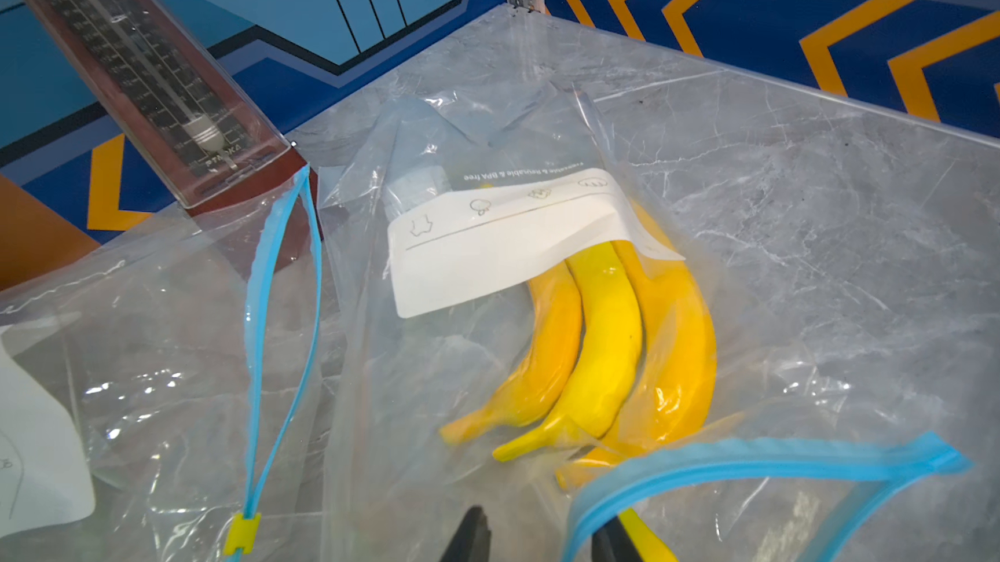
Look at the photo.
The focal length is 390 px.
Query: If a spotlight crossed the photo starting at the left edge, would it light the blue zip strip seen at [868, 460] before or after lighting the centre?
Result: After.
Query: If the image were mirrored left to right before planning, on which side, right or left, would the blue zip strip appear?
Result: Left.
